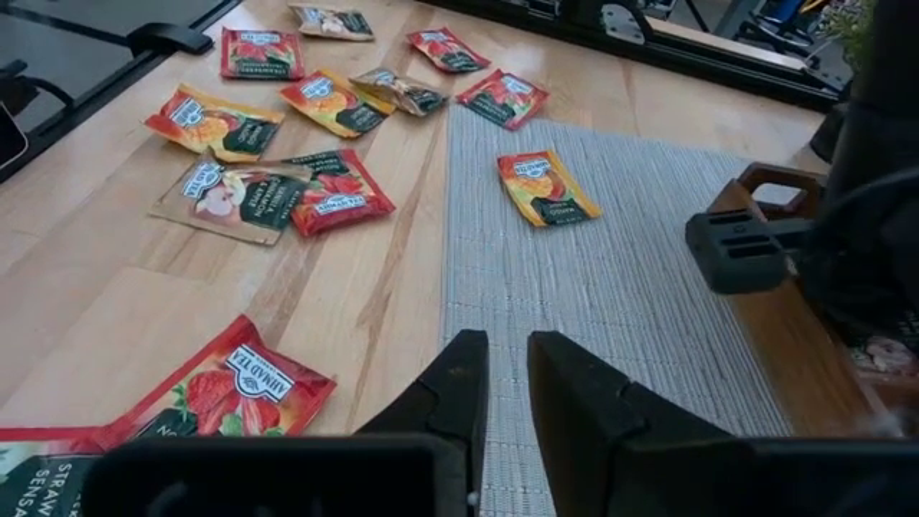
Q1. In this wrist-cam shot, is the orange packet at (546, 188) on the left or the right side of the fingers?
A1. right

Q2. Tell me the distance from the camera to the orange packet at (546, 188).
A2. about 357mm

